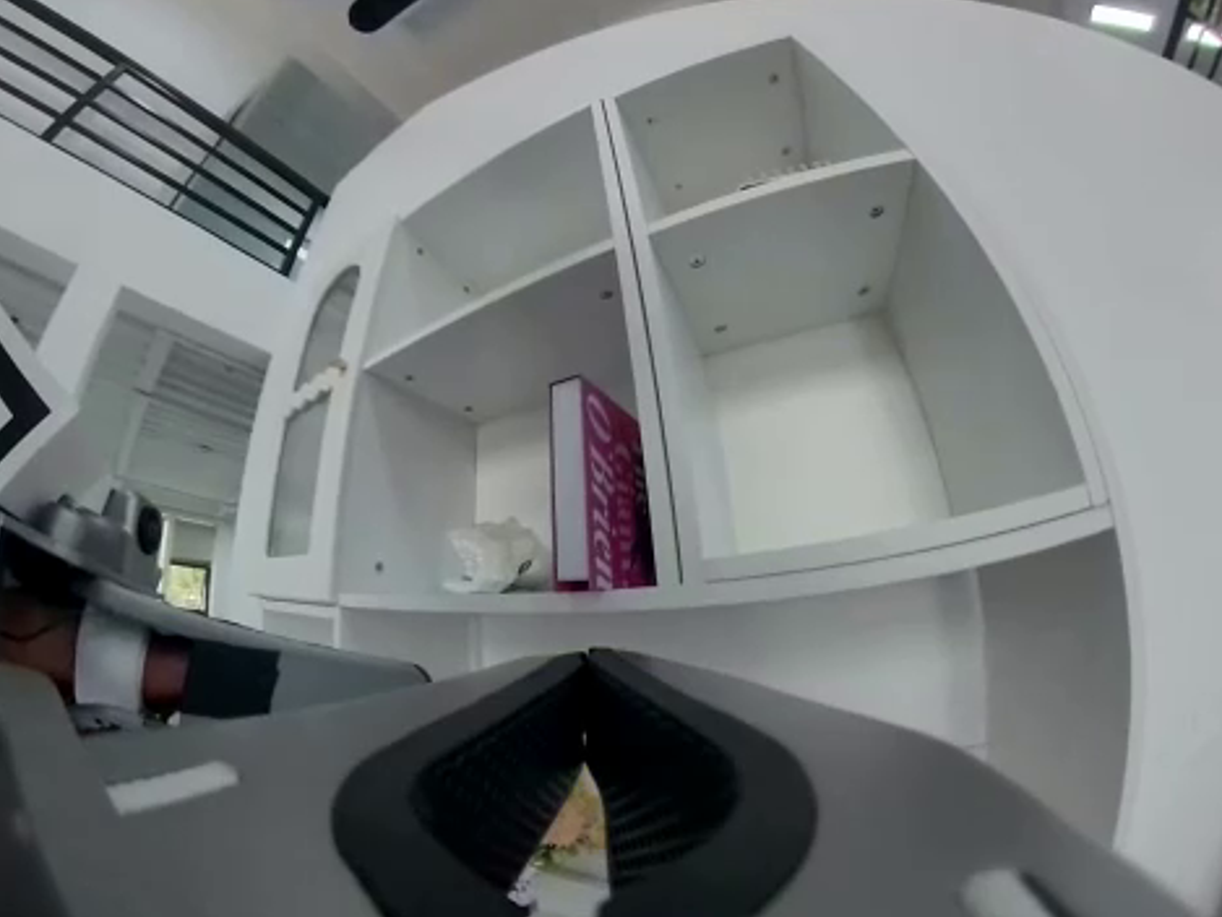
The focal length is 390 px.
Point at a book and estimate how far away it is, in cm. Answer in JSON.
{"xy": [603, 485], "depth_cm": 29.2}
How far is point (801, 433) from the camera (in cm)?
44.8
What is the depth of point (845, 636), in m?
0.37
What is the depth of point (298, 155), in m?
1.77
